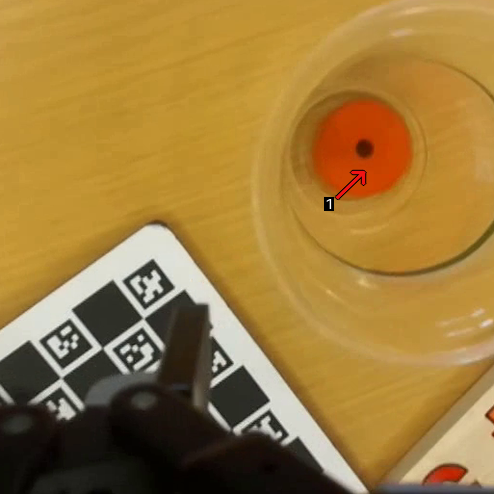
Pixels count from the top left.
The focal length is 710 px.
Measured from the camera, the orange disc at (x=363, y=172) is 11 inches away.
